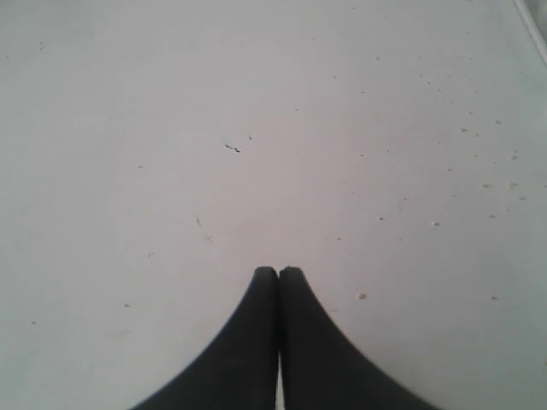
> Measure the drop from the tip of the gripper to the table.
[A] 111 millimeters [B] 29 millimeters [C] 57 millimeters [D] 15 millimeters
A
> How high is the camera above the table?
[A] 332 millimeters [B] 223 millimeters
B
